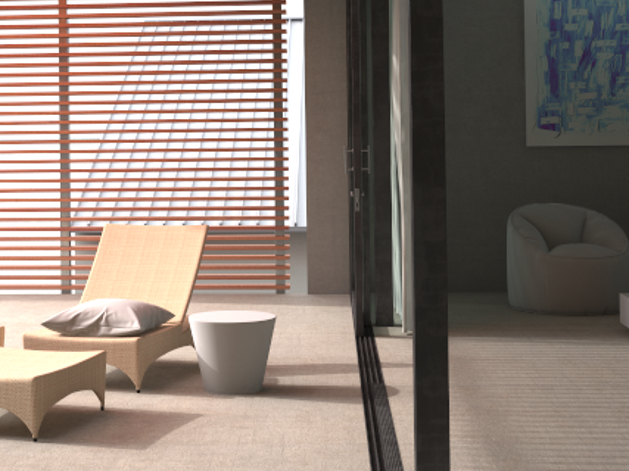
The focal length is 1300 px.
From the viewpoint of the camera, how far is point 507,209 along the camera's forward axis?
443 inches

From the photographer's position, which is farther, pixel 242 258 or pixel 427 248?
pixel 242 258

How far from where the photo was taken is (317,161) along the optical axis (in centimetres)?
1123

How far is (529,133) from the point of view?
440 inches

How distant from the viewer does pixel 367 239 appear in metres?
9.27

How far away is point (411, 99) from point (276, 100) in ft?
21.4

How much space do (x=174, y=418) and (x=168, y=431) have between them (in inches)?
11.1

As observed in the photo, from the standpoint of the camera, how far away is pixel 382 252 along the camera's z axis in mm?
9245

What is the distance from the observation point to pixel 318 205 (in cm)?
1126

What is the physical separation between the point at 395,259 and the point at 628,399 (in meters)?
3.37

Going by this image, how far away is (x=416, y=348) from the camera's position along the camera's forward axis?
488 cm

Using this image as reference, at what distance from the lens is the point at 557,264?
981 centimetres

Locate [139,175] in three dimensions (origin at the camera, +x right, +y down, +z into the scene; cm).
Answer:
(-206, -70, 1524)

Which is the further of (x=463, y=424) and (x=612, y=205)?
(x=612, y=205)

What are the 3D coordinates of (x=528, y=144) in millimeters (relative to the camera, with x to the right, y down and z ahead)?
(1799, -775, 11174)

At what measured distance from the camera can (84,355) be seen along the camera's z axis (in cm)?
648

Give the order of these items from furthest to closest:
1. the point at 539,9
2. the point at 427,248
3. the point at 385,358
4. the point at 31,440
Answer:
the point at 539,9, the point at 385,358, the point at 31,440, the point at 427,248

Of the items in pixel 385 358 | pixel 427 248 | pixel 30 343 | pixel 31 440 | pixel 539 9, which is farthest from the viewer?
pixel 539 9

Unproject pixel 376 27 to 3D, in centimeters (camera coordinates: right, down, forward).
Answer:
(44, -147, 913)

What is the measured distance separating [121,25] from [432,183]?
22.7 feet

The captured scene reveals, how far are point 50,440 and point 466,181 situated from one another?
603 centimetres

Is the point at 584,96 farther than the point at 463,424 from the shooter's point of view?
Yes

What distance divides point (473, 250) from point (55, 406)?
540 cm
